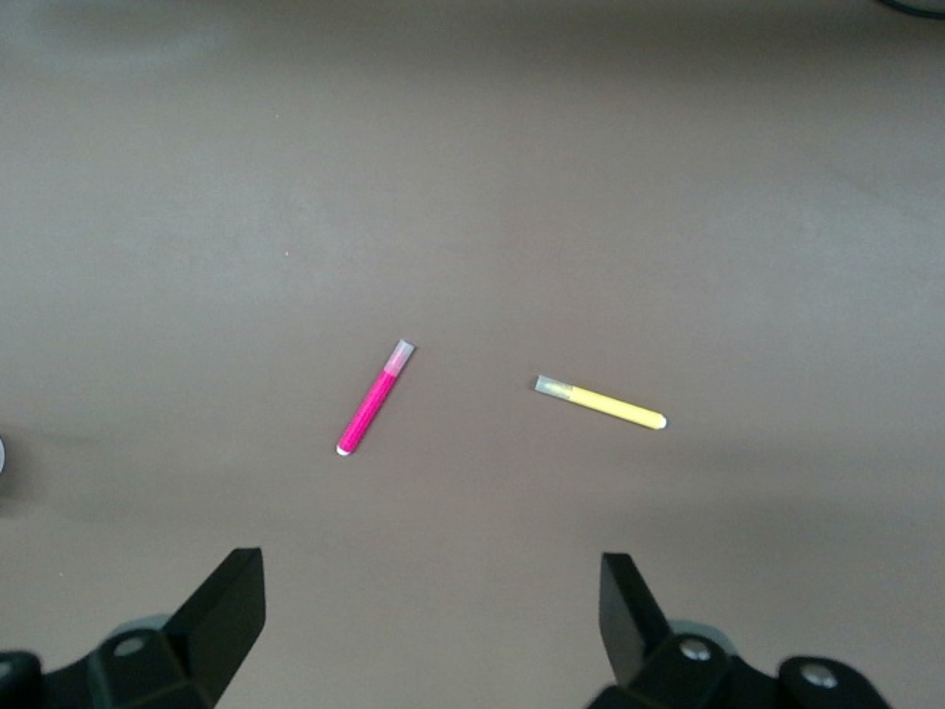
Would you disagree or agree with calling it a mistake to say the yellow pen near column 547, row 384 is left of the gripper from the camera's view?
agree
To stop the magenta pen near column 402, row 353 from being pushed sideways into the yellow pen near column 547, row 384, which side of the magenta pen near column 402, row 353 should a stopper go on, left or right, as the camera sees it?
right
